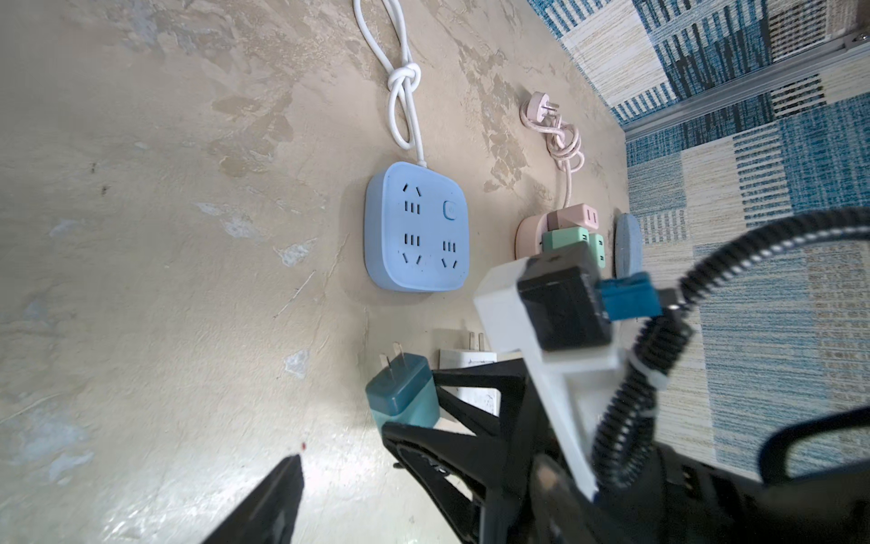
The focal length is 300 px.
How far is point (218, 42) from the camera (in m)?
0.197
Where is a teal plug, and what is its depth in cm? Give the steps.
Pixel: (400, 390)
Endpoints: (368, 399), (434, 386)
Apparent size = sqrt((434 - 368)**2 + (399 - 386)**2) = 67 px
Physical size ~ 4.3 cm
Distance from the camera = focal length * physical size / apparent size = 300 * 4.3 / 67 = 19.3 cm
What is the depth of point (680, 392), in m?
0.635
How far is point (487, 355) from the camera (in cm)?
28.6
